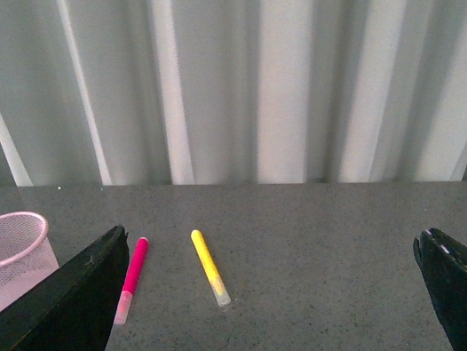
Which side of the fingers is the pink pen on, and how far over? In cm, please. From here, 14.3 centimeters left.
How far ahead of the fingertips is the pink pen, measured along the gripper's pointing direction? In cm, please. 25.6 centimeters along the approach axis.
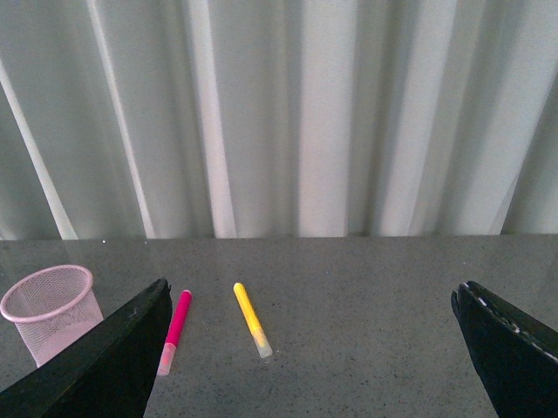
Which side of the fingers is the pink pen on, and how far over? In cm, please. From here, 14.2 centimeters left.
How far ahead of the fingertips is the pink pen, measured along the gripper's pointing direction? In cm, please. 24.3 centimeters along the approach axis.
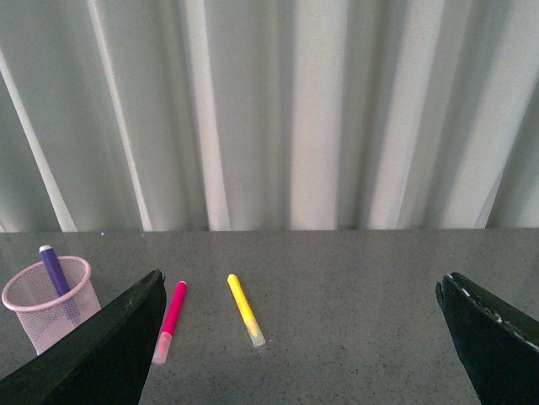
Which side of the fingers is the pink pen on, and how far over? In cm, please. From here, 14.0 centimeters left.
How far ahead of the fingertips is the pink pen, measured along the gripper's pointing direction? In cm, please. 20.6 centimeters along the approach axis.
